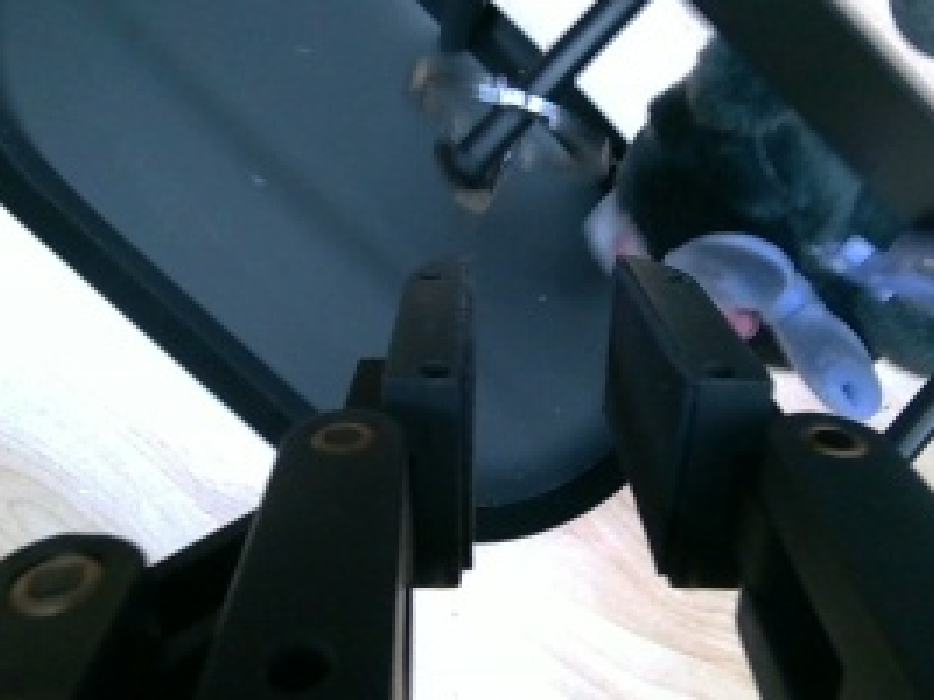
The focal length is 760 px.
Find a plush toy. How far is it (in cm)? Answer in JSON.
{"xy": [736, 201], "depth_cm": 14.8}
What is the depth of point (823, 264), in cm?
14.9
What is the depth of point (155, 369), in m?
0.276
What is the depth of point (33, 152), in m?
0.265
